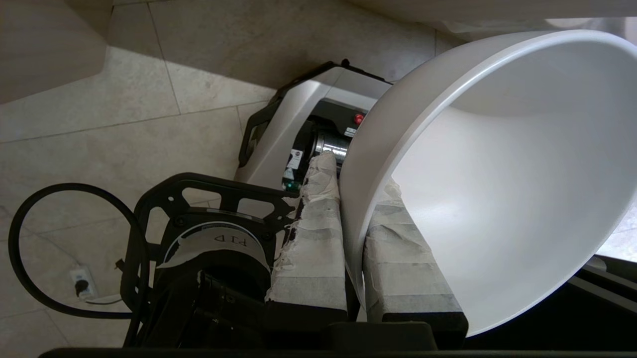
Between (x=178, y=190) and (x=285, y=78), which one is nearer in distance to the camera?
(x=178, y=190)

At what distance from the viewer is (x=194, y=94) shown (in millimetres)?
1045

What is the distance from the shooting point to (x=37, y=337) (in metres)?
1.324

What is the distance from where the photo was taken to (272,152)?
3.033 ft

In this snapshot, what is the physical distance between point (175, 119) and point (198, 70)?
180mm

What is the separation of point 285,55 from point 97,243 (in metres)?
0.965

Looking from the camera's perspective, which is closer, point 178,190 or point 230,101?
point 178,190

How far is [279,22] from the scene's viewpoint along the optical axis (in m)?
1.007

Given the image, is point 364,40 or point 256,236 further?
point 364,40

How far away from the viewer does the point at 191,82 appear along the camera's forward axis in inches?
40.53

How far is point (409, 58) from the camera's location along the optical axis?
113.4 cm

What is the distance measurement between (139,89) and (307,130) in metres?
0.549

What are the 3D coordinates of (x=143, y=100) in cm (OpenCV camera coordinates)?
(-55.2, -26.2, 102.2)

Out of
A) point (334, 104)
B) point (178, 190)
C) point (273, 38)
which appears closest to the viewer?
point (178, 190)

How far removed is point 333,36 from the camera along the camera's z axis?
3.464 ft

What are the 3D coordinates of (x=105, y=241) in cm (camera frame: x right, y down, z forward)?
(-78.9, 21.8, 119.8)

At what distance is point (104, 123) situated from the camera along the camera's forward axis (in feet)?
3.378

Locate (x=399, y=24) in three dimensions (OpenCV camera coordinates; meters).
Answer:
(0.271, -0.529, 1.077)

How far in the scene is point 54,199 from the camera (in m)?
1.095

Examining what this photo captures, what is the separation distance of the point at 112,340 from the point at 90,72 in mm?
1146

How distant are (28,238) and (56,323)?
1.364 ft

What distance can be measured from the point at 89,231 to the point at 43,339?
23.03 inches

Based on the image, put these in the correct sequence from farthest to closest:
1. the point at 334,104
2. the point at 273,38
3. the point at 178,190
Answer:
1. the point at 273,38
2. the point at 334,104
3. the point at 178,190
